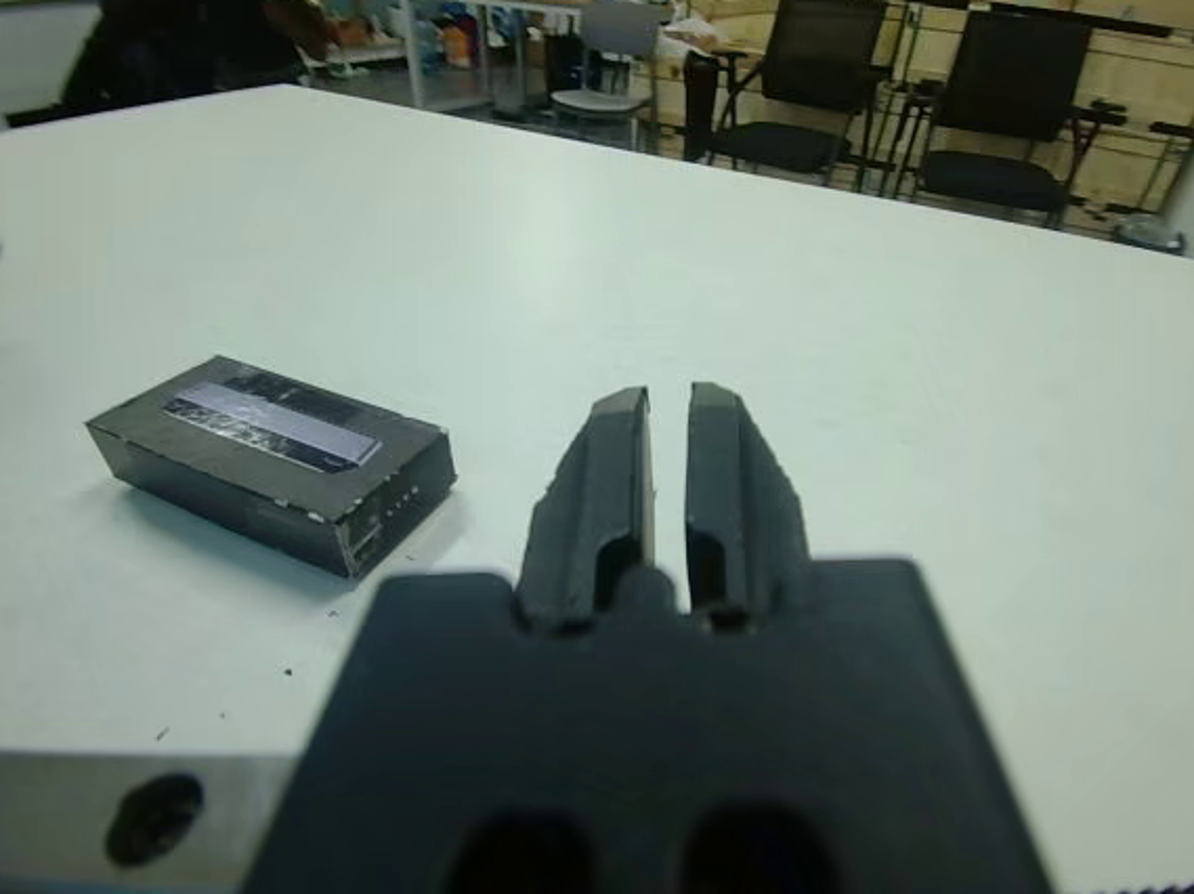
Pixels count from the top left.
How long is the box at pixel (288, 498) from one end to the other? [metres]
0.124 m.

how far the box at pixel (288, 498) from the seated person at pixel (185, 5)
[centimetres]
236.2 cm.

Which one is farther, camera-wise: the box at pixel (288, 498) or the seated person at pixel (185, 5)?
The seated person.

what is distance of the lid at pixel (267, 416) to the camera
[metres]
0.230 m.

